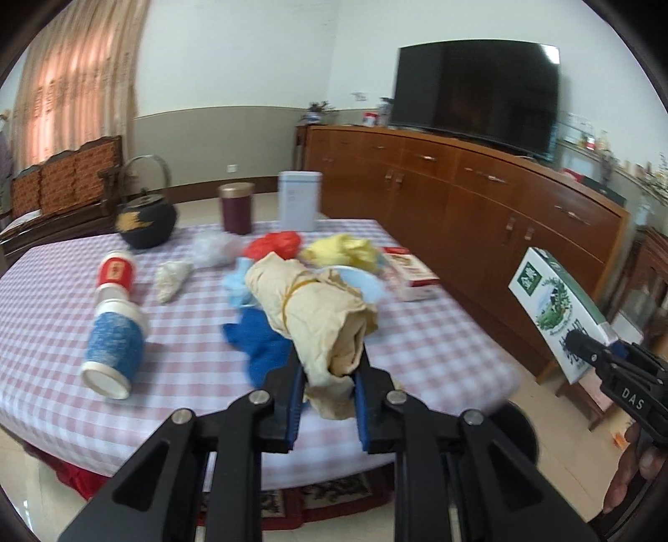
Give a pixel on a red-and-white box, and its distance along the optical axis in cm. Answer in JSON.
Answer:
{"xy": [411, 273], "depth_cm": 35.0}

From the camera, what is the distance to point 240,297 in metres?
0.297

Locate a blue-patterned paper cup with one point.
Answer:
(111, 355)

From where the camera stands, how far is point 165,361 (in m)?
0.222

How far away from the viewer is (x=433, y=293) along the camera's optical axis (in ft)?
1.234

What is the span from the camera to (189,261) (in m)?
0.402

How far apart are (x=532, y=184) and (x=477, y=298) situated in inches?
22.05

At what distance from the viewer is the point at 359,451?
0.592 ft

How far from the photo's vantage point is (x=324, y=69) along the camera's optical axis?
207.3 cm

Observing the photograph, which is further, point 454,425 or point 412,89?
point 412,89

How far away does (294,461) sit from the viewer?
0.168 metres

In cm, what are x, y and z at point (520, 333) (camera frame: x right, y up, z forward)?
(79.9, -20.4, 81.5)

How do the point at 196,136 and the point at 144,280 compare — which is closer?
the point at 144,280

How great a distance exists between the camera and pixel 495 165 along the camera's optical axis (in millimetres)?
774

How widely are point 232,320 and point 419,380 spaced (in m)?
0.222

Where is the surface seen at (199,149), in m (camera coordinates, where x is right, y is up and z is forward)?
(-1.263, 1.337, 2.048)

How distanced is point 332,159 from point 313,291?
195.0 centimetres

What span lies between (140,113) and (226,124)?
938mm
